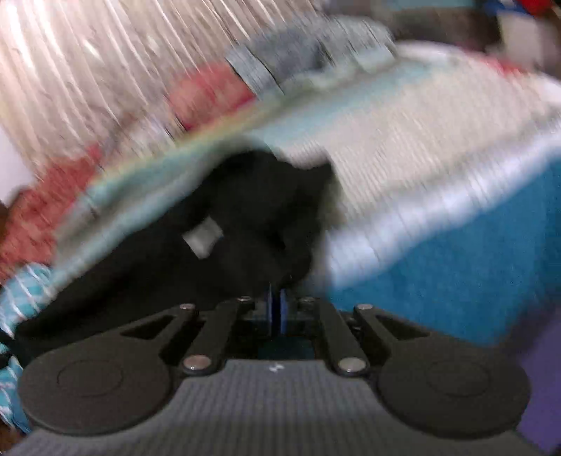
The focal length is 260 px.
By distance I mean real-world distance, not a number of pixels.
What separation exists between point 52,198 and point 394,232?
131.9cm

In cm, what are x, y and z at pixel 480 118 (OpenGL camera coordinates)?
(27.7, 14.6, -25.1)

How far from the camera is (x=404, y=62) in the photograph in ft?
1.60

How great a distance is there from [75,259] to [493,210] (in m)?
0.98

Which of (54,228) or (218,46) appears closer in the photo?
(54,228)

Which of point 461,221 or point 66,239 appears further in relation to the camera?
point 66,239

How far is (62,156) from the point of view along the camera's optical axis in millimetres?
1052

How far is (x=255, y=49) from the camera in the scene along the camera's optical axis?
71.8cm

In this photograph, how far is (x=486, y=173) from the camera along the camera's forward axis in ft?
0.65

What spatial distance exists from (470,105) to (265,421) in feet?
1.43

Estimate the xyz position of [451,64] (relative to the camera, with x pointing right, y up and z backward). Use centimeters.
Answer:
(37.7, 34.9, -38.8)

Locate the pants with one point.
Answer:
[245,210]

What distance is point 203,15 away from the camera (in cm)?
99.0

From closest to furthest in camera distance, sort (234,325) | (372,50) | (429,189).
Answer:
(234,325), (429,189), (372,50)

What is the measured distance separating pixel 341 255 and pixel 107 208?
837 millimetres

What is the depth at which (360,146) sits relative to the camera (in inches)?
13.47

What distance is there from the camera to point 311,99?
581 millimetres

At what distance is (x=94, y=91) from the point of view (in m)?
1.04
